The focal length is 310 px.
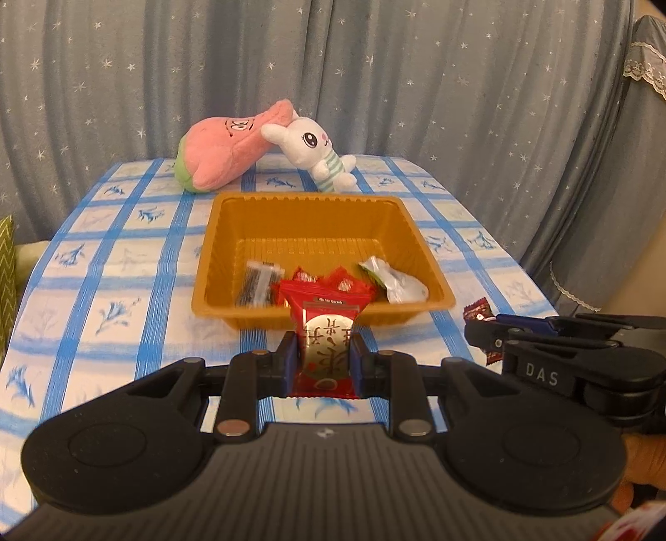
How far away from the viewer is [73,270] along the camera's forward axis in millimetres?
344

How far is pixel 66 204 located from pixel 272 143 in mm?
692

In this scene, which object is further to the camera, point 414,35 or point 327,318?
point 414,35

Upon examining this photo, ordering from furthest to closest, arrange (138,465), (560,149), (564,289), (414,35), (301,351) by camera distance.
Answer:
1. (564,289)
2. (560,149)
3. (414,35)
4. (301,351)
5. (138,465)

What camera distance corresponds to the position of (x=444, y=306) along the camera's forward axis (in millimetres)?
307

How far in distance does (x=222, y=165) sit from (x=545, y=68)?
1.090 meters

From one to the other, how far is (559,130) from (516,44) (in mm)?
364

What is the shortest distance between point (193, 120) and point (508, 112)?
99.0 cm

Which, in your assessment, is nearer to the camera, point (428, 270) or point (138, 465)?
point (138, 465)

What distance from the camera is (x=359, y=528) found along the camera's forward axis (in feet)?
0.114

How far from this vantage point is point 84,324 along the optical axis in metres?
0.287

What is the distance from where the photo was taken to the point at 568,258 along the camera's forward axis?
105.9 centimetres

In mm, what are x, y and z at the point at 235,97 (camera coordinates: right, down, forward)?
(-236, -436, 713)

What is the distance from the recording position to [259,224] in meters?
0.432

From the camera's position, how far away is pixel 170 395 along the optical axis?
0.070 metres

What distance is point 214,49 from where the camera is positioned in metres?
0.583

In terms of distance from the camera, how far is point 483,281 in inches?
17.23

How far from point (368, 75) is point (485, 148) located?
0.562 m

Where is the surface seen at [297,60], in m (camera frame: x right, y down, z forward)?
(-0.060, -0.449, 0.585)

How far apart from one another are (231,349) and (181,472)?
0.915 feet

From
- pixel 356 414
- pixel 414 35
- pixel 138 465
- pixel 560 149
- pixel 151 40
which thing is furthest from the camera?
pixel 560 149

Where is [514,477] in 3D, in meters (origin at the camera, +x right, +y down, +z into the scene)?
(0.035, 0.040, 0.039)

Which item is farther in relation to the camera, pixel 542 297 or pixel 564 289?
pixel 564 289
